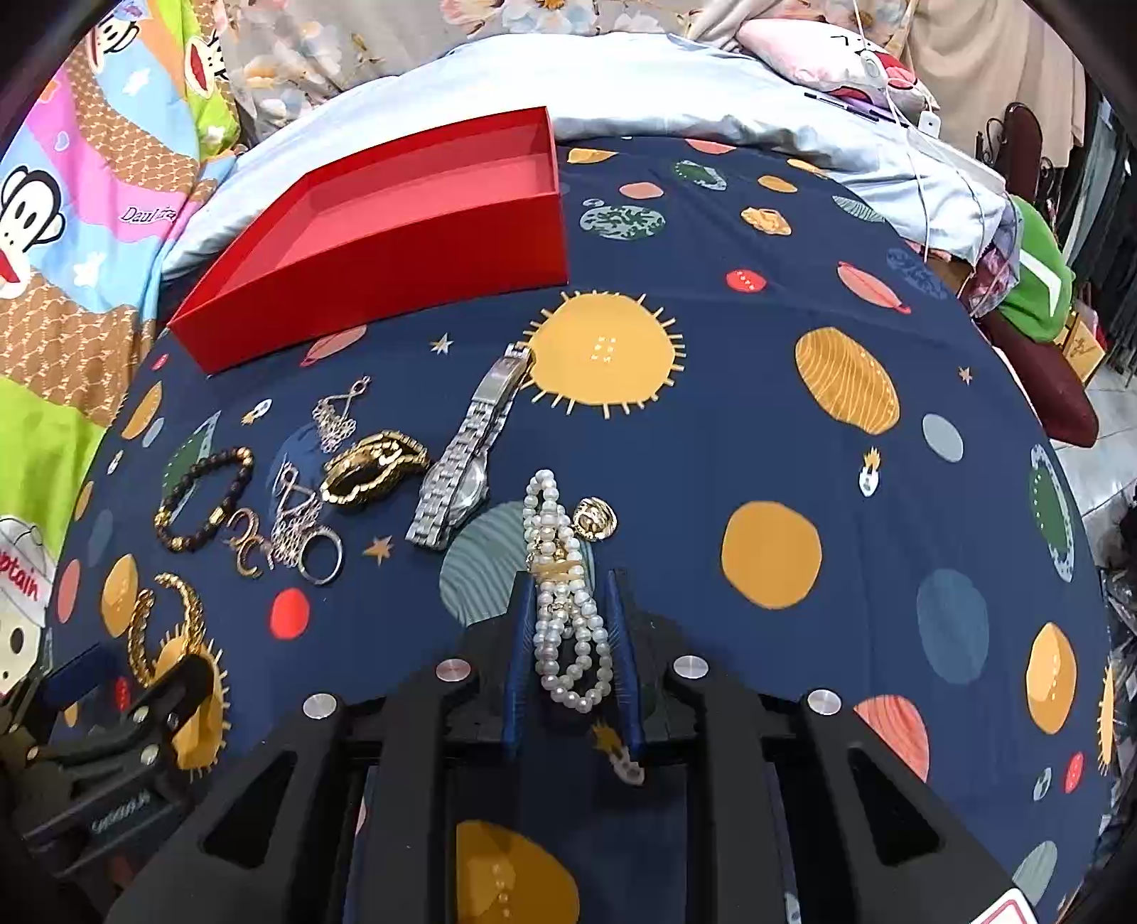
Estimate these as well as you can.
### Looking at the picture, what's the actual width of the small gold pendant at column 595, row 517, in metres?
0.015m

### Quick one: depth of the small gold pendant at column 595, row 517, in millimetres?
140mm

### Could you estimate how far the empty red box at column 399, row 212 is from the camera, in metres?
0.282m

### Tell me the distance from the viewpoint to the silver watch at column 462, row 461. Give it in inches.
5.8in

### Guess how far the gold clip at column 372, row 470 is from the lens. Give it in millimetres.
145mm

